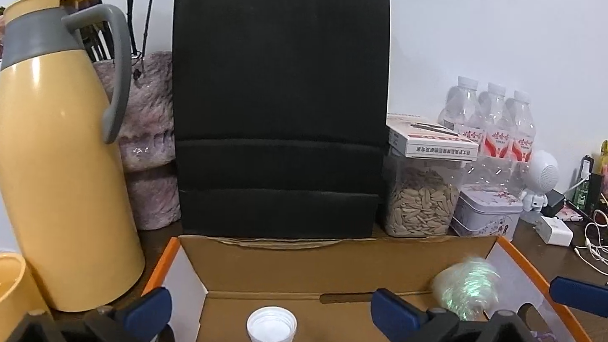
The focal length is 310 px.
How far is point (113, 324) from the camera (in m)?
0.083
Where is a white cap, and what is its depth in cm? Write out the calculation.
Pixel: (272, 326)
Edge pixels: (247, 328), (296, 328)
Size in the image = 296 − 247 = 49 px
Actual size ≈ 4.1 cm
Distance = focal length × actual size / size in the image = 310 × 4.1 / 49 = 25.9 cm
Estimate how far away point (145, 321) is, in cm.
11.4
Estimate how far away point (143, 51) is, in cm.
31.5
